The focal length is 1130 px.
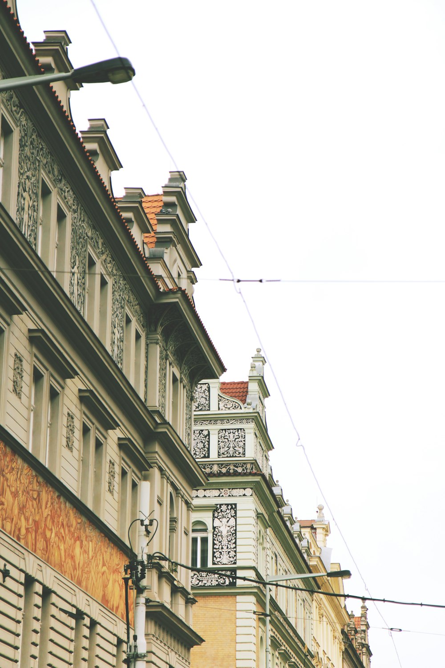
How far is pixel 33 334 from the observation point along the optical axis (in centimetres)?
1953

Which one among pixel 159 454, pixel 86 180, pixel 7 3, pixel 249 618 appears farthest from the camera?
pixel 249 618

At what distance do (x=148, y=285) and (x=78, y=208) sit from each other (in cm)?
528

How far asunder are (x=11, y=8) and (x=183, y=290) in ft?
35.0

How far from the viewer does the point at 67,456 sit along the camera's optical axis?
70.9 ft

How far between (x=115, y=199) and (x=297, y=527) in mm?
34018

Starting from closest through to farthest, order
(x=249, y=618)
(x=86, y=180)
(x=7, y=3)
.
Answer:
(x=7, y=3)
(x=86, y=180)
(x=249, y=618)

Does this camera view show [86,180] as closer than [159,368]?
Yes

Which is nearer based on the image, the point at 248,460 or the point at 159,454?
the point at 159,454

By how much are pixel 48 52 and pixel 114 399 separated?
7692 millimetres

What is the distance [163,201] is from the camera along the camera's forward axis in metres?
32.0

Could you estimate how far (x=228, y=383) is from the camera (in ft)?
155

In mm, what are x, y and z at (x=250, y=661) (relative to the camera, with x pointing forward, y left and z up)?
(39781, -981, -11526)

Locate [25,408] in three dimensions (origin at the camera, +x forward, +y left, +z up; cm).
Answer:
(1930, 338, -127)

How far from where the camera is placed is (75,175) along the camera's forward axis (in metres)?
22.5

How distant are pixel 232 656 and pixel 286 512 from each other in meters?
15.5

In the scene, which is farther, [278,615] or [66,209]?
[278,615]

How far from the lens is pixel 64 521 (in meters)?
20.8

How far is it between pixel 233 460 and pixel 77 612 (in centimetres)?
2147

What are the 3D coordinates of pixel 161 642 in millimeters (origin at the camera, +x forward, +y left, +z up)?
(27984, 1507, -7656)

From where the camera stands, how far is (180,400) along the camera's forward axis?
31594mm

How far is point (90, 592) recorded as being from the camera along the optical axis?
22.6 m

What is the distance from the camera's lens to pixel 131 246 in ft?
86.2
